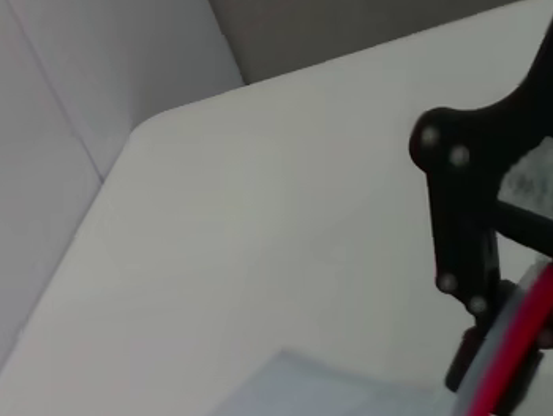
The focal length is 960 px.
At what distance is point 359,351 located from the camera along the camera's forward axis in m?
0.465

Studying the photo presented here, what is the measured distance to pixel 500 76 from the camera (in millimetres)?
628

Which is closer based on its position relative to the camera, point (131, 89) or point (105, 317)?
point (105, 317)

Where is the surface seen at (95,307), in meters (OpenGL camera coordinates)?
(-0.113, -0.062, -0.594)

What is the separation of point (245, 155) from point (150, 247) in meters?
0.104

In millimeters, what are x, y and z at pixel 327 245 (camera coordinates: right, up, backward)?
(29, -22, -547)

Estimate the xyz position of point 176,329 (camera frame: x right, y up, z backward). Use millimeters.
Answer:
(-57, -69, -539)

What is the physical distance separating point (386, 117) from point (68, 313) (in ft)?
0.800

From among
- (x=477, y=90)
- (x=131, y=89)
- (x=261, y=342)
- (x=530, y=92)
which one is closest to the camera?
(x=530, y=92)

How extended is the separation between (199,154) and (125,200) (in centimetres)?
6.6

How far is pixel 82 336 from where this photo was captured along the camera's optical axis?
1.883 ft

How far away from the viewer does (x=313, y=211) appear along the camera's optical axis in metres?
0.583

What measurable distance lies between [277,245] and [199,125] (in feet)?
0.709

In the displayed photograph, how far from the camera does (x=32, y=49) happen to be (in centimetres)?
67.0

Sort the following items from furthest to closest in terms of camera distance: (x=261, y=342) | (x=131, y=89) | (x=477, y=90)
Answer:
(x=131, y=89) > (x=477, y=90) > (x=261, y=342)

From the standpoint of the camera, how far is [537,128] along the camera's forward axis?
0.795 ft

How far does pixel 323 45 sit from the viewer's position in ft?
3.385

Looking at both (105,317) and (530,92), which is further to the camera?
(105,317)

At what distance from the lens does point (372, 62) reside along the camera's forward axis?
0.721 m

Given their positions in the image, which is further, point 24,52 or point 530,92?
point 24,52

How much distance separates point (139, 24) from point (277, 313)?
42.5cm

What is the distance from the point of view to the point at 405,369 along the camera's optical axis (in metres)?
0.444

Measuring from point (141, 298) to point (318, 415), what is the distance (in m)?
0.178
